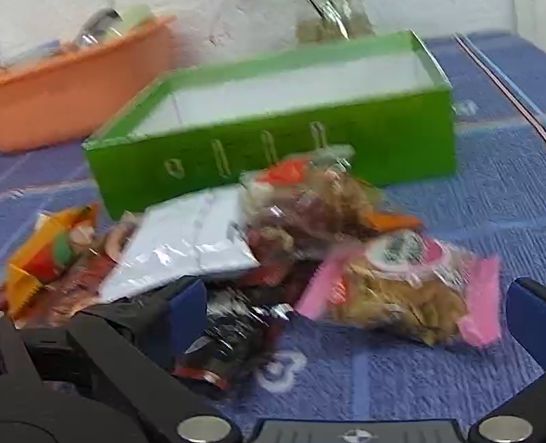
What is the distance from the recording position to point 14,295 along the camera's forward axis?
286 millimetres

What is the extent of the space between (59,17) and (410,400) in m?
0.896

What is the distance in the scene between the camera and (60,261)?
0.998 ft

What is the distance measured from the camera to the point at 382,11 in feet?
2.455

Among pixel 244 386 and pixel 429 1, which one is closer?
pixel 244 386

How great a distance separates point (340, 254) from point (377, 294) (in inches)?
1.32

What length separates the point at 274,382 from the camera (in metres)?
0.233

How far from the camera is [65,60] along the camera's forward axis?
57.6 cm

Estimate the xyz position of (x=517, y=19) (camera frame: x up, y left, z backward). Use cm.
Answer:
(32.1, -38.6, -70.8)

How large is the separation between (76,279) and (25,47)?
2.559 feet

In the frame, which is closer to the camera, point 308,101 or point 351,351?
point 351,351

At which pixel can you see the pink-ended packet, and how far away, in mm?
(405,293), 216 mm

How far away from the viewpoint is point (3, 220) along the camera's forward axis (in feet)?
1.590

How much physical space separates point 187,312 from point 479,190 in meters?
0.266

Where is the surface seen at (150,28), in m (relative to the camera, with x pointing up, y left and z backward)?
(0.252, 0.172, -0.645)

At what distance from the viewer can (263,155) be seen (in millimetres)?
362

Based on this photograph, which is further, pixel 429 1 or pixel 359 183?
pixel 429 1

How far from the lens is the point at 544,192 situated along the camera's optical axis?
306 mm
